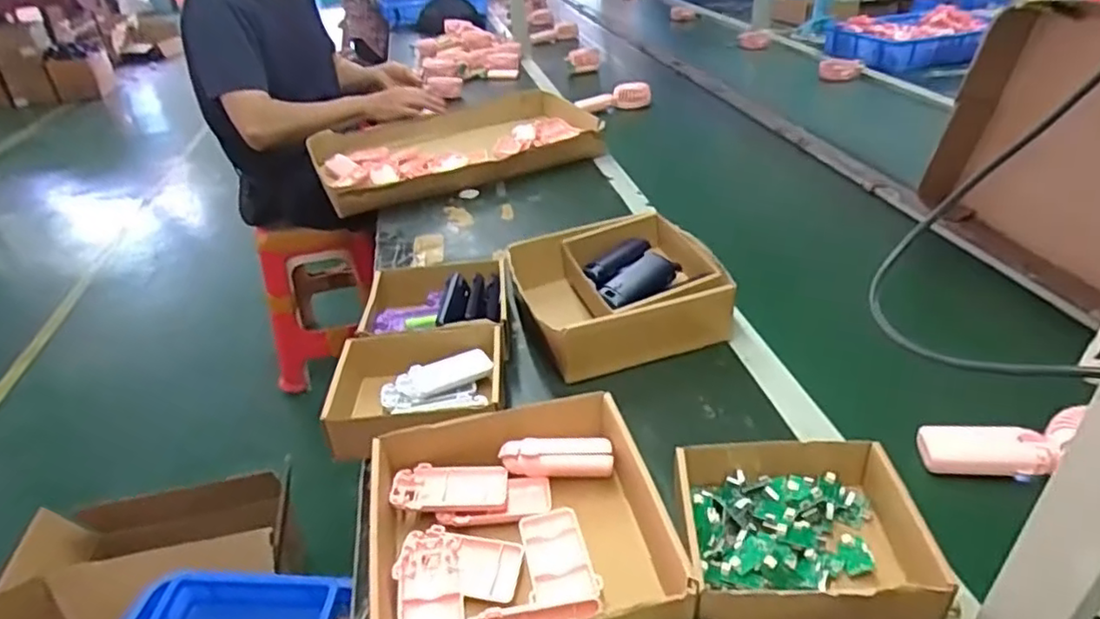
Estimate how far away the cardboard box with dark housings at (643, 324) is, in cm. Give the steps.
Endpoints: (530, 319), (723, 265)
True size ≈ 24.1 cm
Apparent size = √((723 - 530)² + (319 - 265)²) = 200 px
Focal length ≈ 650 px
Distance from the camera = focal length · true size / apparent size = 650 · 24.1 / 200 = 78.3 cm
